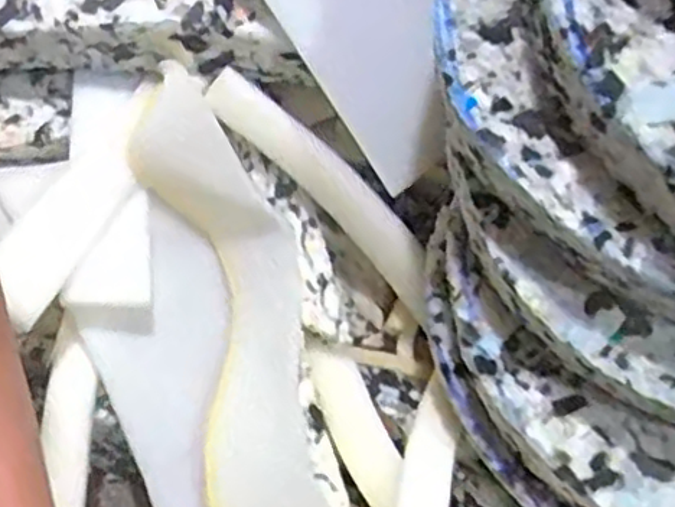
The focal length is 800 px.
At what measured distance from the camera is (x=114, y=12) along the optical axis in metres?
0.485

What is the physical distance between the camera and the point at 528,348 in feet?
1.404

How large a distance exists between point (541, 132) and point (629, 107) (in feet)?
0.166

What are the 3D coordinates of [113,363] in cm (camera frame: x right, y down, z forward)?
(-13.5, 6.6, 47.1)

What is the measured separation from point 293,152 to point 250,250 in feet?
0.222

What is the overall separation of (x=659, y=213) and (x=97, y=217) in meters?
0.315

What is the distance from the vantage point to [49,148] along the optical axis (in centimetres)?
52.4

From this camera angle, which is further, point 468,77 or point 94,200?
point 94,200

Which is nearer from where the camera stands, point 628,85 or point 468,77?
point 628,85

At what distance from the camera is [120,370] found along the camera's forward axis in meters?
0.468

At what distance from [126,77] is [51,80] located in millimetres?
60

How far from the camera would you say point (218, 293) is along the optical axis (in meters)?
0.497

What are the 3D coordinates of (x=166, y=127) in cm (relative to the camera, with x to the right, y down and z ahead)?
(-10.9, -8.0, 50.0)

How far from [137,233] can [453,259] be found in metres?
0.189

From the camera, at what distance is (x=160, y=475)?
0.441m

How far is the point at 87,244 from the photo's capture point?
0.483m

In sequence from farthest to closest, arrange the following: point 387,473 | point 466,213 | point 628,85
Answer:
point 387,473 → point 466,213 → point 628,85

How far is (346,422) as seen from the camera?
1.578ft

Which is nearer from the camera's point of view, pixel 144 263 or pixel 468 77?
pixel 468 77

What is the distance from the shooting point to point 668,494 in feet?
1.302

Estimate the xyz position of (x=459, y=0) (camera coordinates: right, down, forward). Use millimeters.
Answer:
(57, -121, 390)

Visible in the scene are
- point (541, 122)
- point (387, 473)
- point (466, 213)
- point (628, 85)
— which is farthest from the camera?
point (387, 473)

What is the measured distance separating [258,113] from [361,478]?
22.9 centimetres
